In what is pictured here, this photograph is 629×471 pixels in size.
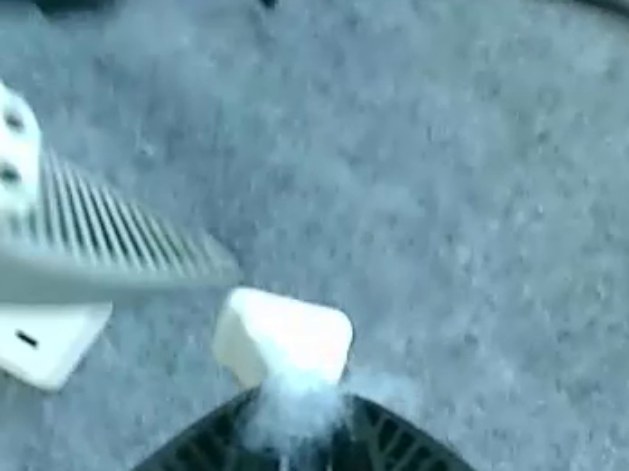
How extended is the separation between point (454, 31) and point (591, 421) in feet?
0.41

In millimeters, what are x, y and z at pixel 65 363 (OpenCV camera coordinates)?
(-64, 33, 214)

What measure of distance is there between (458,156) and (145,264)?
11.4 cm

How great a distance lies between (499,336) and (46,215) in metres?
0.13

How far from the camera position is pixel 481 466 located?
21.8cm

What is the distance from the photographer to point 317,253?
0.766ft

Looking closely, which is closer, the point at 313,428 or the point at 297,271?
the point at 313,428

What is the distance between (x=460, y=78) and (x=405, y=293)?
0.07m

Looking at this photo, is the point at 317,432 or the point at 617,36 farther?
the point at 617,36

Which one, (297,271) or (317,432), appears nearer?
(317,432)

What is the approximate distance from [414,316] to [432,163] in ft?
0.16

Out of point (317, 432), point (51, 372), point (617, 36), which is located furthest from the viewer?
point (617, 36)

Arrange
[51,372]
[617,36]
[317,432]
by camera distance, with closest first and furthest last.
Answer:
1. [317,432]
2. [51,372]
3. [617,36]

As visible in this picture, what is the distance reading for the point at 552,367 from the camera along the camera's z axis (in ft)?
0.74

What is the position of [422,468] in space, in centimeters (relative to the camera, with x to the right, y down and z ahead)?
(1.4, 3.1, 10.8)

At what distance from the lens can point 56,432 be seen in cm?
22.0

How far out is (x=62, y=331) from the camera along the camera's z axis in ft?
0.69

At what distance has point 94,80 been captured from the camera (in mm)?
247

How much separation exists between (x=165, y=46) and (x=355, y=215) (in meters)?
0.08

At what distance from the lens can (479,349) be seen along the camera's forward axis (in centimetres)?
22.7

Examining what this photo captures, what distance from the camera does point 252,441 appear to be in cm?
11.5

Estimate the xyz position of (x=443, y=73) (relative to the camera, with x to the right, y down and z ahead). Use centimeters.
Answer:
(4.0, -5.0, 25.2)

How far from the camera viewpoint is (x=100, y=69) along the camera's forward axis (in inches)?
9.77
